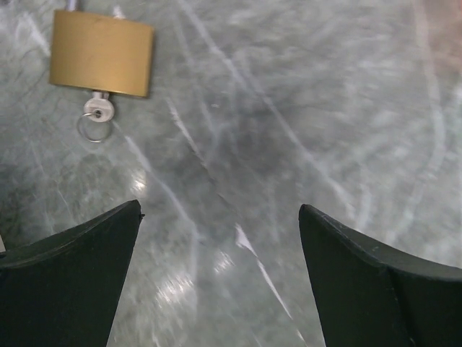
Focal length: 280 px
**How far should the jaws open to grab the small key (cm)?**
2.1

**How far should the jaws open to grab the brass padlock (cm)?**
6.5

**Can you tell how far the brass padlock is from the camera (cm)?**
19.3

